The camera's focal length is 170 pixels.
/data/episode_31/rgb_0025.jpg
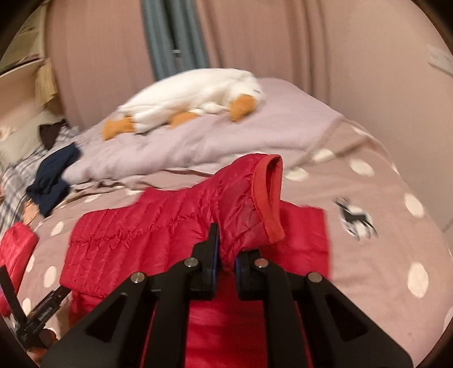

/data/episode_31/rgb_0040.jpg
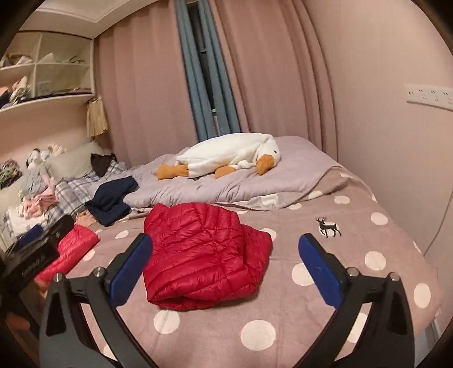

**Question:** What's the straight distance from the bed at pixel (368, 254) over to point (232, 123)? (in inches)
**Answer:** 53.4 in.

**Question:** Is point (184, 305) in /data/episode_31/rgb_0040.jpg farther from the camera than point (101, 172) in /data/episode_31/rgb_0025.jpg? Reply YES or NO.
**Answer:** NO.

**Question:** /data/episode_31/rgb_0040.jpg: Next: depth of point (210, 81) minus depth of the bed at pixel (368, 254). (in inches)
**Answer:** 39.6 in.

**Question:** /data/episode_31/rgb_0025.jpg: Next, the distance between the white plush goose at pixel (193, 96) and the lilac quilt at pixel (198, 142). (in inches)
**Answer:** 8.9 in.

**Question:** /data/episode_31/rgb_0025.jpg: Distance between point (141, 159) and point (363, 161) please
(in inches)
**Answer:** 23.6 in.

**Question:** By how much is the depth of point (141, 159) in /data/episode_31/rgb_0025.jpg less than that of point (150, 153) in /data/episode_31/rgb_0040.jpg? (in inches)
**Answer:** 47.7 in.

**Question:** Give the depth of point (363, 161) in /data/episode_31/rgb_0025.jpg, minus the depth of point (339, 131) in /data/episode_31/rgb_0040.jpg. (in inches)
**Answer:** -36.6 in.

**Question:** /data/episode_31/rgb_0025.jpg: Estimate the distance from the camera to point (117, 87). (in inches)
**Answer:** 39.3 in.

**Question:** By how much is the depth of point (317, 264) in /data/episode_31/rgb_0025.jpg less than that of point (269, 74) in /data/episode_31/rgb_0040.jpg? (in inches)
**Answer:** 41.0 in.

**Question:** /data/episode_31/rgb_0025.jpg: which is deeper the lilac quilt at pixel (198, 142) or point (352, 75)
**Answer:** Point (352, 75).

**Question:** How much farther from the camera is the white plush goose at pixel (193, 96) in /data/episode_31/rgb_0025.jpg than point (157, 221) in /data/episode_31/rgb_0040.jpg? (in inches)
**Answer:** 3.1 in.

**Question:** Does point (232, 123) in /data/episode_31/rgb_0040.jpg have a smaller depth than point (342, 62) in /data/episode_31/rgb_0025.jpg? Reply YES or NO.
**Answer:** NO.

